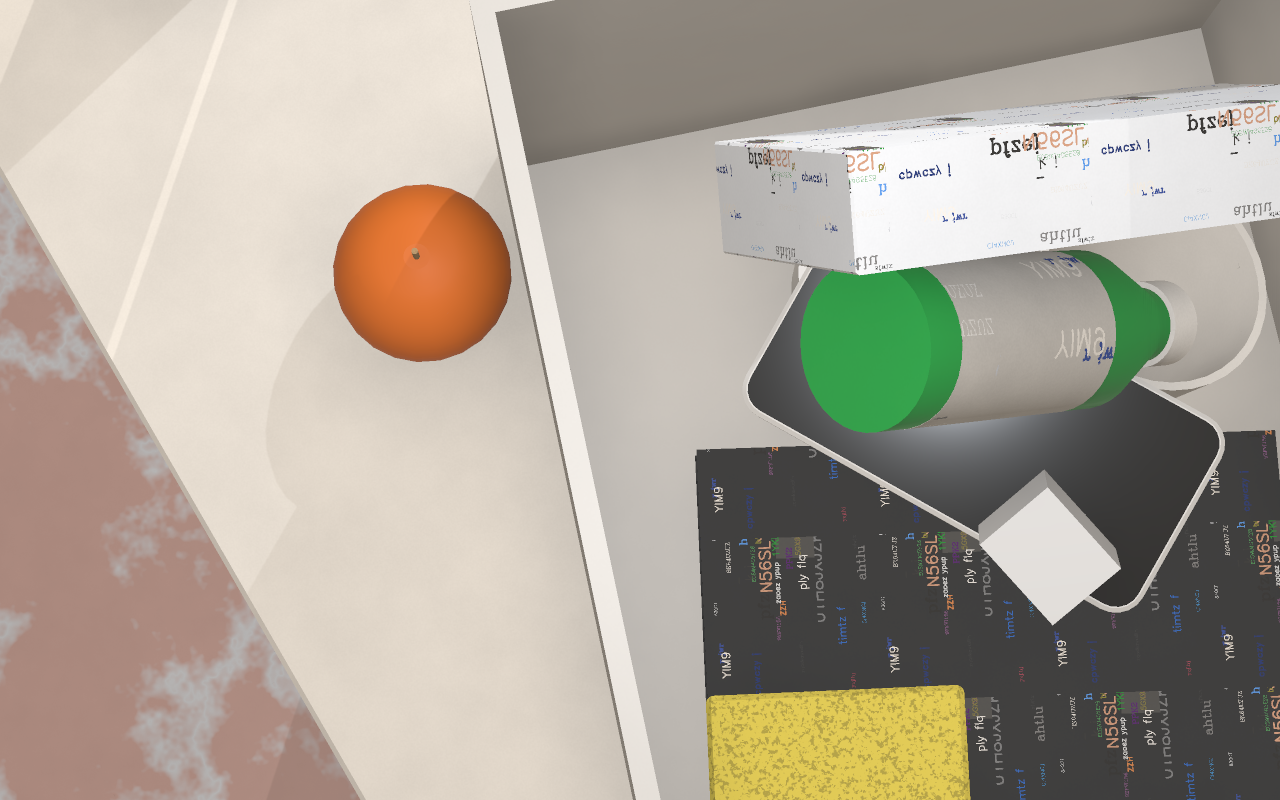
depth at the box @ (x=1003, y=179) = 83.9 centimetres
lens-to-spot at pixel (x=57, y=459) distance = 203.0 centimetres
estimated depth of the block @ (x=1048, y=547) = 92.7 centimetres
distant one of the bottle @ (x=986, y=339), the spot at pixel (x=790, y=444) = the spot at pixel (x=790, y=444)
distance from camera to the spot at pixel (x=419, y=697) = 109.4 centimetres
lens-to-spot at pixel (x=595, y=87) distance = 102.8 centimetres
